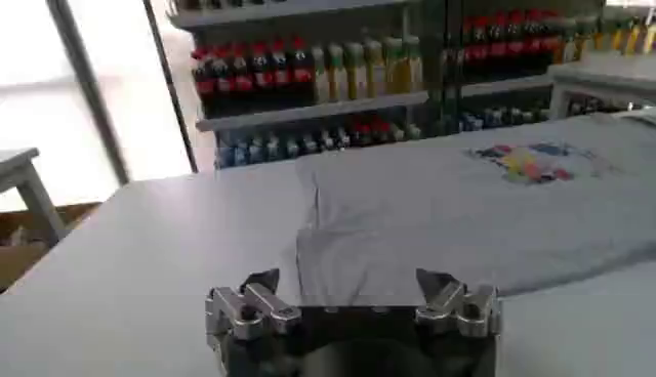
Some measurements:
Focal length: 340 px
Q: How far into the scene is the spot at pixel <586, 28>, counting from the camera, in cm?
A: About 130.3 centimetres.
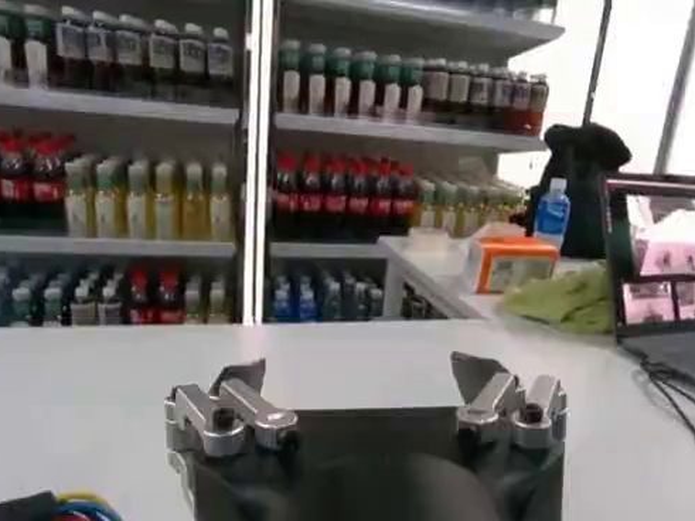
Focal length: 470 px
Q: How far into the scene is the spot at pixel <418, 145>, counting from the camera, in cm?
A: About 174.2 centimetres.
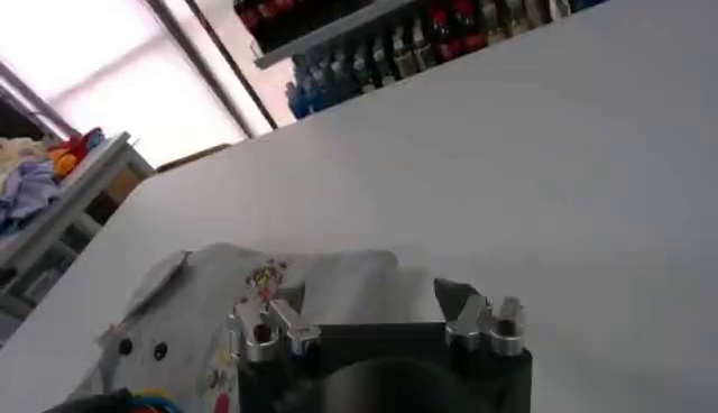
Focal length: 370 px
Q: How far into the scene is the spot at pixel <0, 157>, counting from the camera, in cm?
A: About 100.5 centimetres.
